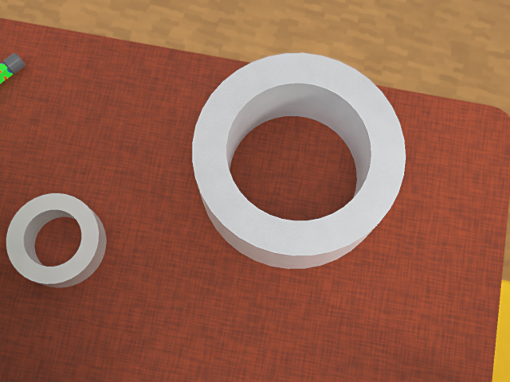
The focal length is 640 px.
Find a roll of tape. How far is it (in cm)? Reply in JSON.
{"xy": [320, 102], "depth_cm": 36.4}
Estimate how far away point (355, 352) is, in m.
0.36
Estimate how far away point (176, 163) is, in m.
0.38
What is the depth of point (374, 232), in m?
0.37
